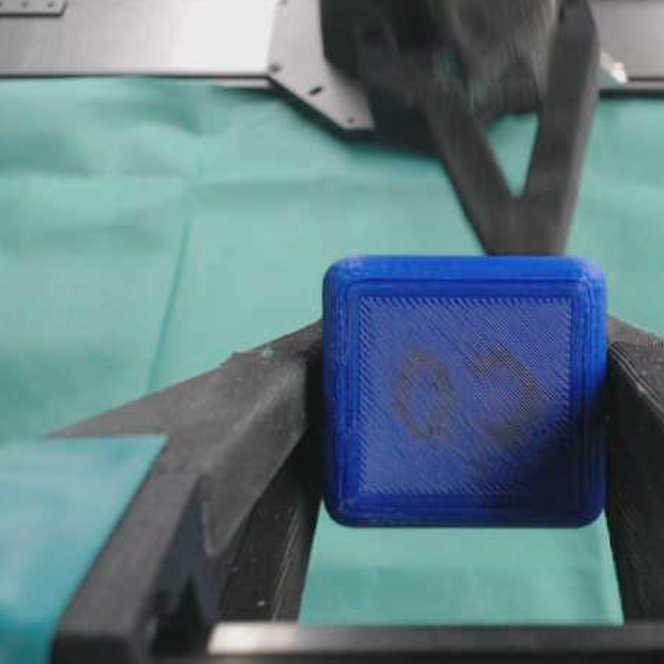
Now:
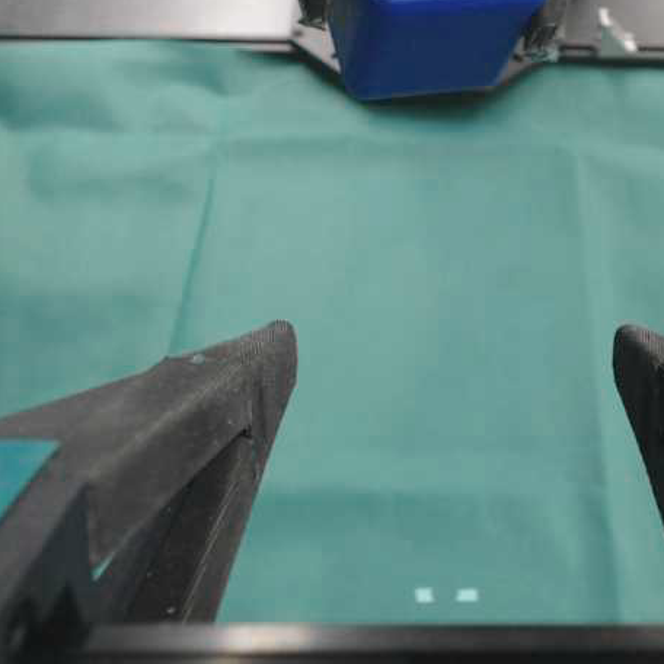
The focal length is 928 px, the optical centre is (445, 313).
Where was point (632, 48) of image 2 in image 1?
[622, 79]
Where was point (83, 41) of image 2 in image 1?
[53, 79]
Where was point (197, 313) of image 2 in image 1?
[170, 372]
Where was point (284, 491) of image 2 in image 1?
hidden
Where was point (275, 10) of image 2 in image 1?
[251, 44]
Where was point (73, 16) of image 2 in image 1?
[43, 52]
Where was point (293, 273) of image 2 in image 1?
[271, 326]
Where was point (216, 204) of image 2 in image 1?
[190, 253]
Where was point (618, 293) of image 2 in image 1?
hidden
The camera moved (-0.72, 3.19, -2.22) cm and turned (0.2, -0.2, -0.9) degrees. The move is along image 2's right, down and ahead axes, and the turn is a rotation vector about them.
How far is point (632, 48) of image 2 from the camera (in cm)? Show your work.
Same point in image 1: (622, 79)
Lens distortion: small
With the camera's turn undone = (622, 79) rotated by (-0.2, 0.2, 0.9) degrees = (629, 85)
Parallax in y = 85 - 48 = 37 px
Pixels from centre = 85 - 313 = -228 px
Depth = (focal length * move down - pixels from centre * move ahead) / parallax = (928 * 3.19 - (-228) * (-2.22)) / 37 = (2960.32 - 506.16) / 37 = 2454.16 / 37 = 66.3 cm
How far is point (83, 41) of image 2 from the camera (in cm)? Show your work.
Same point in image 1: (53, 79)
Lens distortion: small
With the camera's turn undone = (53, 79) rotated by (-0.2, 0.2, 0.9) degrees = (61, 77)
Parallax in y = 77 - 41 = 36 px
Pixels from centre = 77 - 313 = -236 px
Depth = (focal length * move down - pixels from centre * move ahead) / parallax = (928 * 3.19 - (-236) * (-2.22)) / 36 = (2960.32 - 523.92) / 36 = 2436.4 / 36 = 67.7 cm
